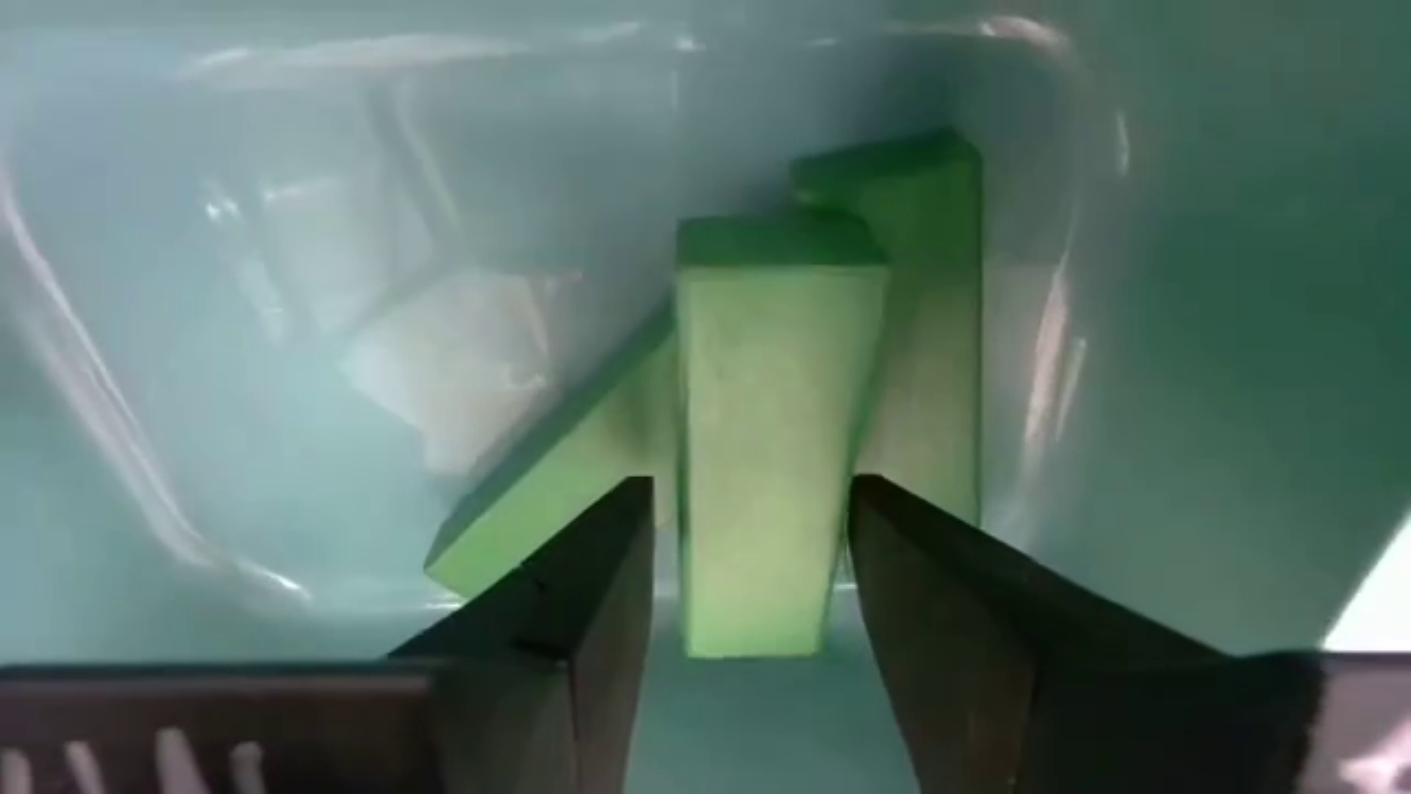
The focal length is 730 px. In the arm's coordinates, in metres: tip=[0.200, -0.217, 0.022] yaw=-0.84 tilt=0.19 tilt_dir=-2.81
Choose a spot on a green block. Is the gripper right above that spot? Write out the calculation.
Green block: at (759, 442)
Where the gripper would land: (771, 517)
Gap right in the image ≈ -0.002 m
Gap up in the image ≈ 0.015 m
Image right, in the arm's axes = (cos(yaw), sin(yaw)) = (cos(-0.84), sin(-0.84)) = (0.667, -0.745)
Image up, in the arm's axes = (-sin(yaw), cos(yaw)) = (0.745, 0.667)
Move = gap right × image right + gap up × image up = -0.002 × (0.667, -0.745) + 0.015 × (0.745, 0.667) = (0.010, 0.011) m
Goal = tip + move = (0.200, -0.217) + (0.010, 0.011) = (0.210, -0.206) m
Length of the move = √(0.010² + 0.011²) = 0.015 m
Lined up (within 0.02 m)? 0.015 < 0.02, so yes
